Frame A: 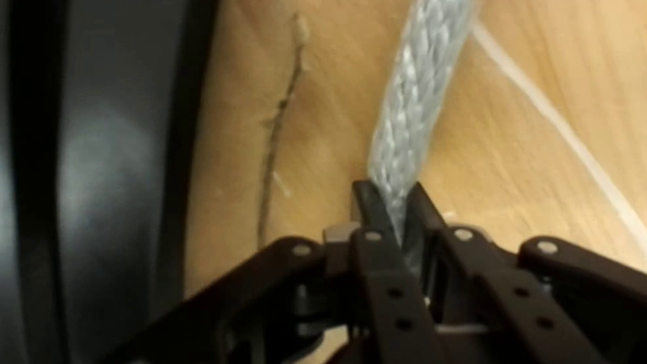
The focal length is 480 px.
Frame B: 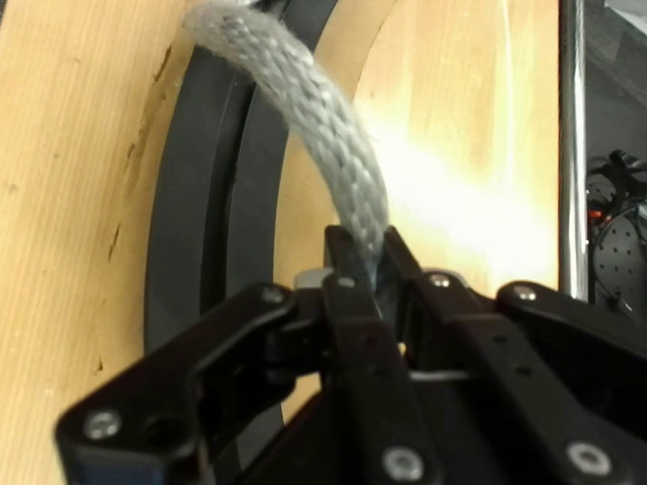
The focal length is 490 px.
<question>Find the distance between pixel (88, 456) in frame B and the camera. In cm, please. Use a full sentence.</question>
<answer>In camera coordinates, pixel (88, 456) in frame B has a depth of 7.1 cm.</answer>
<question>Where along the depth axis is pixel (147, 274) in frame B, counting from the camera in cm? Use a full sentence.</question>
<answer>Measured from the camera, pixel (147, 274) in frame B is 23.6 cm away.</answer>
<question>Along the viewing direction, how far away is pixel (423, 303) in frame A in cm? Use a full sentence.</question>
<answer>The distance between the lens and pixel (423, 303) in frame A is 9.3 cm.</answer>
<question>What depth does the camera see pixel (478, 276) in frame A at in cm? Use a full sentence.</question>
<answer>The range from the camera to pixel (478, 276) in frame A is 10.4 cm.</answer>
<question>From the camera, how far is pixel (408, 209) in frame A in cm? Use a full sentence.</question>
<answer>Pixel (408, 209) in frame A appears at a camera distance of 16.0 cm.</answer>
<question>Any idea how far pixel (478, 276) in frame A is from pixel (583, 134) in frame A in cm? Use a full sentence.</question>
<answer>The Euclidean distance from pixel (478, 276) in frame A to pixel (583, 134) in frame A measures 8.4 cm.</answer>
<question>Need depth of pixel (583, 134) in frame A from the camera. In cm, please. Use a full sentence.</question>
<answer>Looking through the camera, pixel (583, 134) in frame A is about 16.1 cm away.</answer>
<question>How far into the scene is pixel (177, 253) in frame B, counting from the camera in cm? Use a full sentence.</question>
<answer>The estimated depth of pixel (177, 253) in frame B from the camera is 24.2 cm.</answer>
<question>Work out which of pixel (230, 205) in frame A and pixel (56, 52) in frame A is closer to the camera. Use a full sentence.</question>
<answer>Measured from the camera, the closer of pixel (230, 205) in frame A and pixel (56, 52) in frame A is pixel (56, 52) in frame A.</answer>
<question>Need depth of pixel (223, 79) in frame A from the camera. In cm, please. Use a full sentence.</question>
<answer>Measured from the camera, pixel (223, 79) in frame A is 11.9 cm away.</answer>
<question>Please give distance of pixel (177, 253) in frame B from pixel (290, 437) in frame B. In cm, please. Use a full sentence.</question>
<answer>The distance from pixel (177, 253) in frame B to pixel (290, 437) in frame B is 17.7 cm.</answer>
